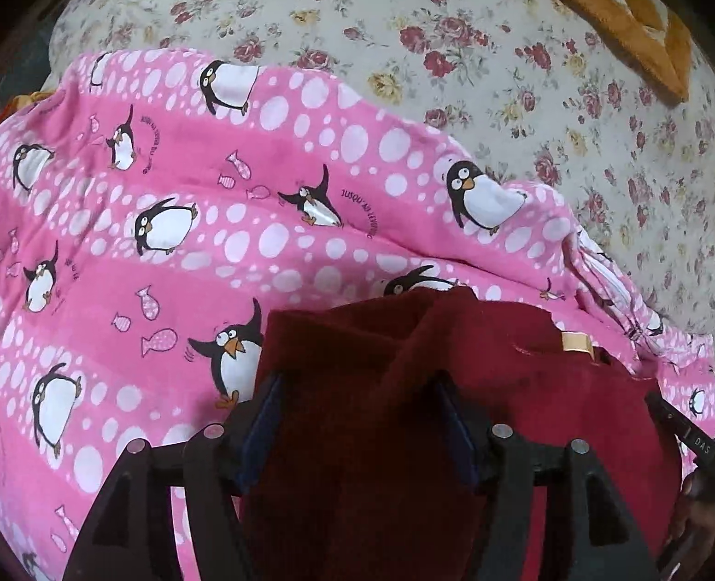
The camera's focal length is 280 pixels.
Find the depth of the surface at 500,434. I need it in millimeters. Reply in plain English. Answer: The surface at 500,434 appears at a camera distance of 68 mm.
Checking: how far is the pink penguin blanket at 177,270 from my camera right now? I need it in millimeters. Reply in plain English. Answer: In camera coordinates, the pink penguin blanket at 177,270 has a depth of 147 mm.
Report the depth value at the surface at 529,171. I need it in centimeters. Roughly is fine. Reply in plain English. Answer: From where the picture was taken, the surface at 529,171 is about 17 cm away.
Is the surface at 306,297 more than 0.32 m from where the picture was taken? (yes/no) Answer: No.
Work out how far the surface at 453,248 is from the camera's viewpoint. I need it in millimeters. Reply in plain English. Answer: The camera sees the surface at 453,248 at a depth of 183 mm.
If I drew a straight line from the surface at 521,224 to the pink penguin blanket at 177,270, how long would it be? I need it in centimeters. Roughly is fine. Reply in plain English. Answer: The pink penguin blanket at 177,270 lies at a distance from the surface at 521,224 of about 22 cm.
